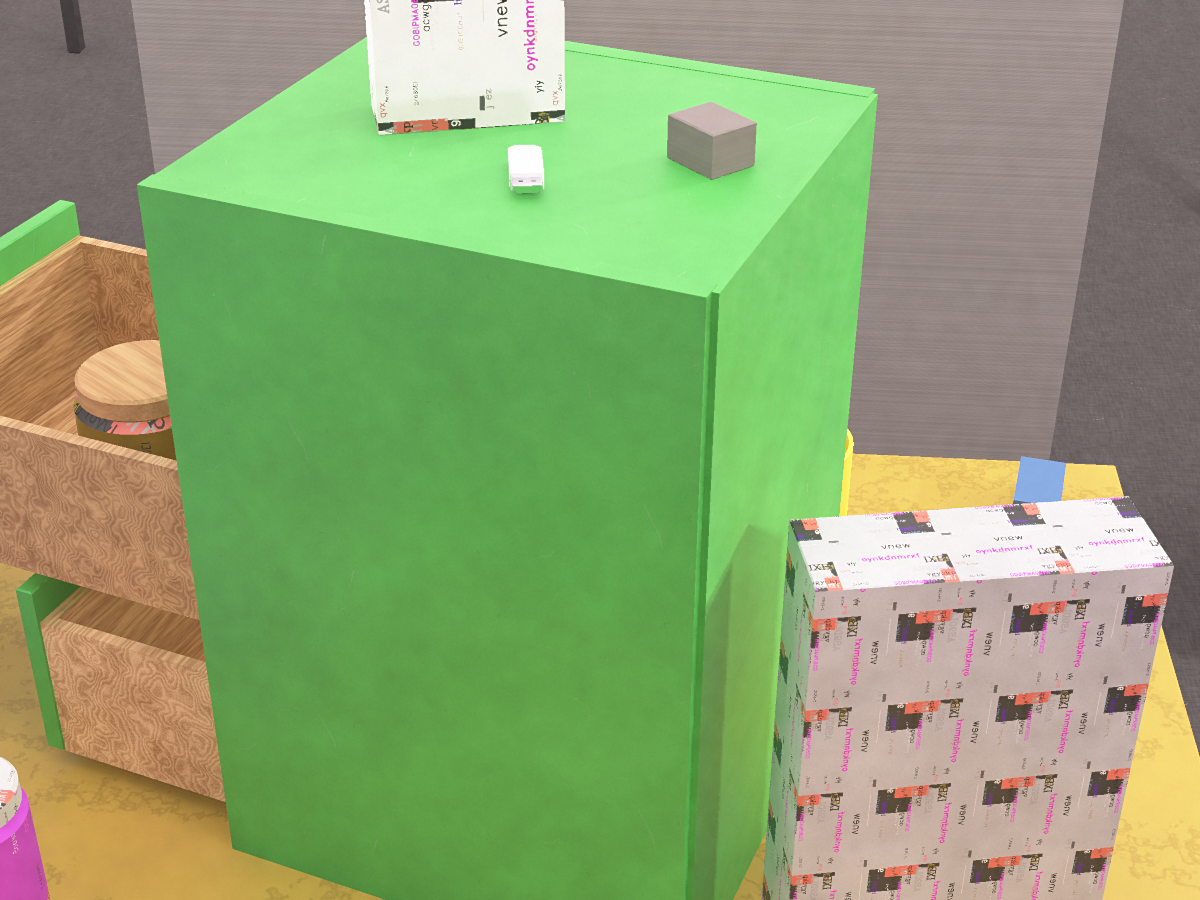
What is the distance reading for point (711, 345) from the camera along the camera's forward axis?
2.639ft

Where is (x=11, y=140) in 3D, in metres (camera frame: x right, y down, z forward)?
(-1.261, -0.663, 3.912)

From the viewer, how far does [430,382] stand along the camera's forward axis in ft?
2.85

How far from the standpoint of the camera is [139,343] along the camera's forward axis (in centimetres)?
111.3

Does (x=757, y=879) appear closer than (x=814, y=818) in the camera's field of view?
No

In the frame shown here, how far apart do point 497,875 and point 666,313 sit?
1.283 feet

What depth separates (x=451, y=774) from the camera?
1.00 m

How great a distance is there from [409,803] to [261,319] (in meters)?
0.30

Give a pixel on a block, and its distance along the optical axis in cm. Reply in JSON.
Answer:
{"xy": [711, 140], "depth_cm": 87.8}

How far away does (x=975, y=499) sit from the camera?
144.4 centimetres

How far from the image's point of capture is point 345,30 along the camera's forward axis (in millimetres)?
1656

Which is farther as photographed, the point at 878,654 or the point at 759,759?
the point at 759,759

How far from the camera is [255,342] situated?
2.959 feet

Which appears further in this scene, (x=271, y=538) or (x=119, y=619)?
(x=119, y=619)

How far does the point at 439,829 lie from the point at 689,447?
0.32 meters

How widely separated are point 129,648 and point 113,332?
27.1 centimetres

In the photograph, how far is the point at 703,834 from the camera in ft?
3.21

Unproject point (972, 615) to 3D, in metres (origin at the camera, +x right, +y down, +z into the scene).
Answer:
(0.181, 0.081, 0.889)
